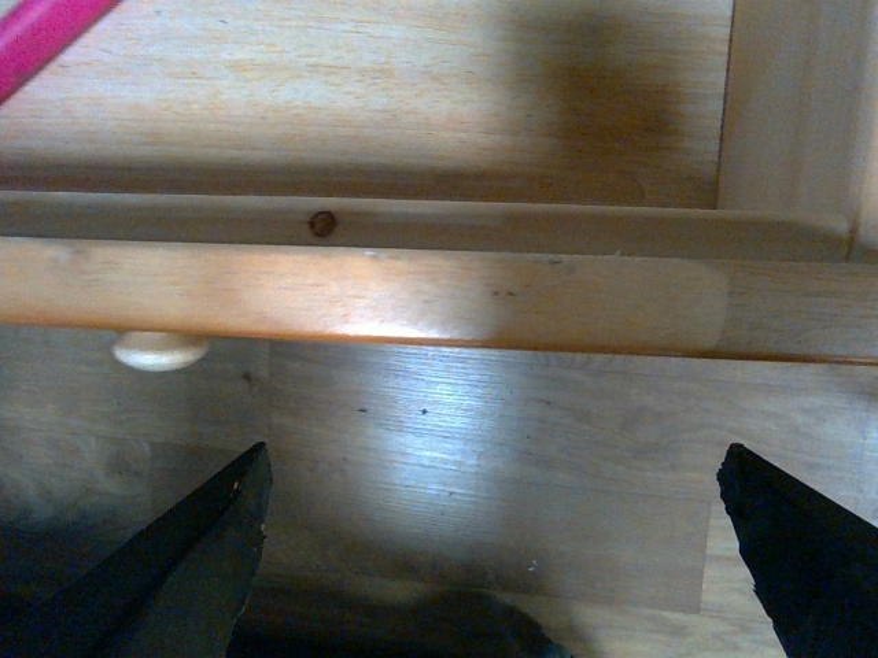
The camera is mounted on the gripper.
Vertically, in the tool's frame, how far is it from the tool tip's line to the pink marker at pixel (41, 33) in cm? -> 7 up
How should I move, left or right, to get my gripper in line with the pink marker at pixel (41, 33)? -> left
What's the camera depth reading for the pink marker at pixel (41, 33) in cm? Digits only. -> 18
